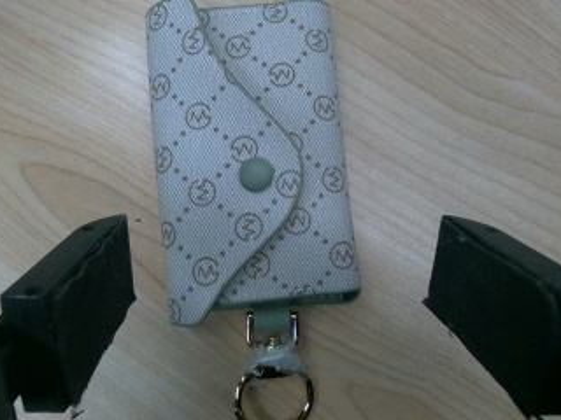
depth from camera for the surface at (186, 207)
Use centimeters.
11.8 cm
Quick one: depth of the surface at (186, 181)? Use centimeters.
11.8 cm
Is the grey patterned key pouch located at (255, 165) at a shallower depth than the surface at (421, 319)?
Yes
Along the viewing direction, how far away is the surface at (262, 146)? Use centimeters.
11.8 cm
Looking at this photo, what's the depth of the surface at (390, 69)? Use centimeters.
14.9 cm
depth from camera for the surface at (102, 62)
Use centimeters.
14.4 cm
